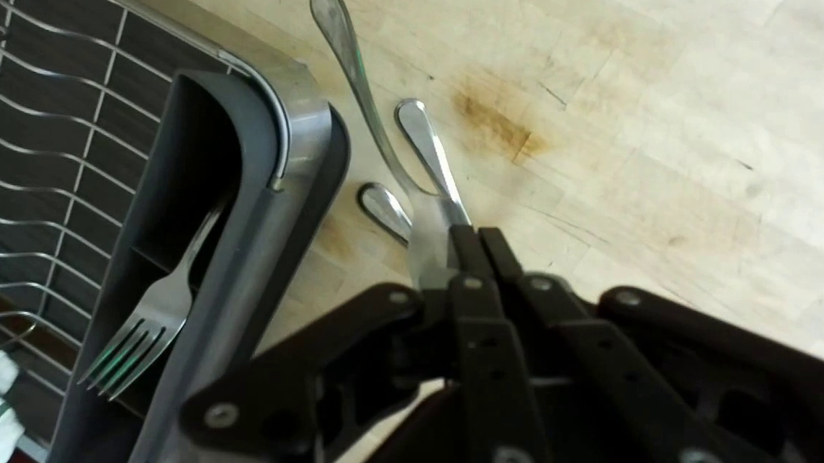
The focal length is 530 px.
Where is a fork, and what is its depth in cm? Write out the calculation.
Position in the image: (157, 320)
Endpoints: (146, 290), (186, 320)
Apparent span = √((186 - 146)² + (320 - 290)²) = 50 px
Physical span ≈ 2.6 cm
Distance = focal length · physical span / apparent span = 530 · 2.6 / 50 = 27.6 cm
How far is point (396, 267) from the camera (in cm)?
40.6
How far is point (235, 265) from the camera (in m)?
0.293
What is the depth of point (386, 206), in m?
0.393
